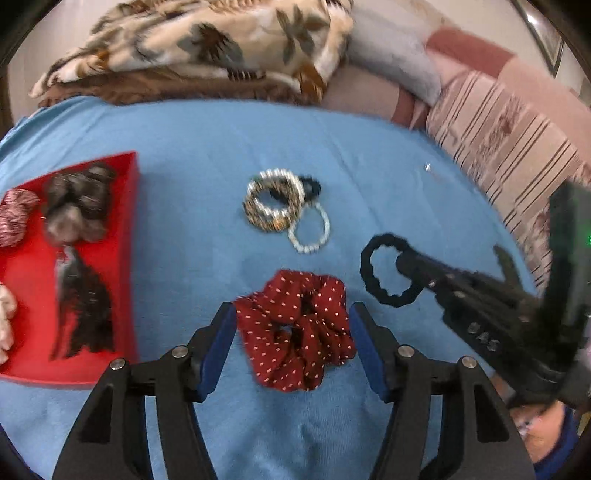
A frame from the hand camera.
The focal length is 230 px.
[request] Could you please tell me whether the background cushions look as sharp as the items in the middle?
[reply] No, they look slightly softer.
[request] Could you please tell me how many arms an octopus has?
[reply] An octopus has eight arms.
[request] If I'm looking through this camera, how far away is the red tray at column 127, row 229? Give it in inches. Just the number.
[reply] 6.2
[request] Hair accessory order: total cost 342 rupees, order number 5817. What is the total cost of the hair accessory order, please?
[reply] The total cost is 342 rupees.
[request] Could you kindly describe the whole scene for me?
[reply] Black robotic grippers reach over a blue cloth where a polka-dot scrunchie and some beaded bands are lying. A red tray with more hair accessories sits on the left, and one gripper on the right is by a black hair tie. Patterned fabric and striped cushions are in the background.
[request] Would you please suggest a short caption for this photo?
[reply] Robot grippers sorting hair accessories
